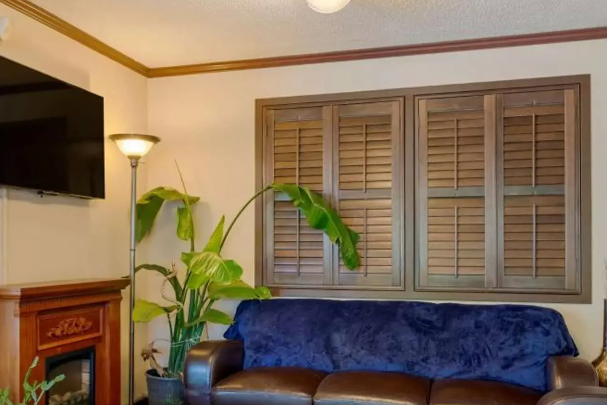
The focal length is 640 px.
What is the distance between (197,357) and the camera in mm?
3467

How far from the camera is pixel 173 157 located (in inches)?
181

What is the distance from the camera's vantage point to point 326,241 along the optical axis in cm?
427

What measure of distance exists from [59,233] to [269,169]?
1.51 m

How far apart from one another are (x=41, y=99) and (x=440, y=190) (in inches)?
96.7

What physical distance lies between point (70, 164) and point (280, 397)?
1751 millimetres

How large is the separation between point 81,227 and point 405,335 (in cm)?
204

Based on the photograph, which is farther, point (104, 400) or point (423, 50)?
point (423, 50)

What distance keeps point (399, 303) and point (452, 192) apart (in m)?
0.78

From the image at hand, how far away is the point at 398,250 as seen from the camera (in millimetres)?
4182

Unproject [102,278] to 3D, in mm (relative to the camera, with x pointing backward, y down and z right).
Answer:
(-3843, 478, -1271)

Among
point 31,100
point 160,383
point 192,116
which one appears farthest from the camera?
point 192,116

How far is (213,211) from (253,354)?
3.73 feet

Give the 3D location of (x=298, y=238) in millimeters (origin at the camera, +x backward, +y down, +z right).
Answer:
(-4329, 250, -57)

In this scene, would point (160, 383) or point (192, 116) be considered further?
point (192, 116)

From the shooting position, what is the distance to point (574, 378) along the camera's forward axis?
309 centimetres

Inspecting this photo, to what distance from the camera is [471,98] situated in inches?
166

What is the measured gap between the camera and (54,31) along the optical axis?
11.6 ft

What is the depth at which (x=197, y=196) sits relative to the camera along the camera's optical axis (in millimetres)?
4500

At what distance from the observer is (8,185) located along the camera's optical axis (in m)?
3.01

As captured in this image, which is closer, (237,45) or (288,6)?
(288,6)

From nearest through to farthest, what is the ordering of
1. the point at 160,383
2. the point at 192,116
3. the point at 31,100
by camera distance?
the point at 31,100 < the point at 160,383 < the point at 192,116

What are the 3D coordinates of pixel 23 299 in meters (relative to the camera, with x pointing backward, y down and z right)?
(-2.75, 0.44, -1.28)
